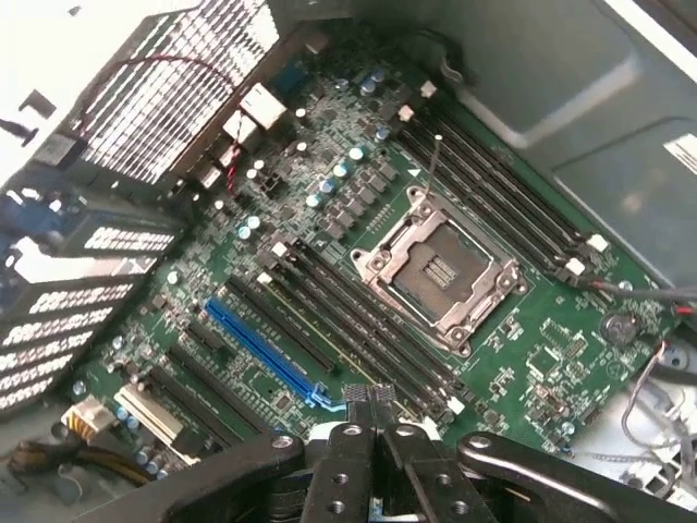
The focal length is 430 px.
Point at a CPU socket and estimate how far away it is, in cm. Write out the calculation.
Position in the image: (437, 267)
Edge pixels: (391, 229), (489, 314)
Apparent size = sqrt((489 - 391)**2 + (314 - 229)**2) = 130 px
Physical size ~ 8.4 cm
Distance = focal length * physical size / apparent size = 430 * 8.4 / 130 = 27.8 cm
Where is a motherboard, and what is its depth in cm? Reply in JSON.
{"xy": [342, 262], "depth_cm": 28.5}
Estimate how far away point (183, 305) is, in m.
0.29
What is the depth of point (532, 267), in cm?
28.2
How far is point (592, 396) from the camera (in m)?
0.28
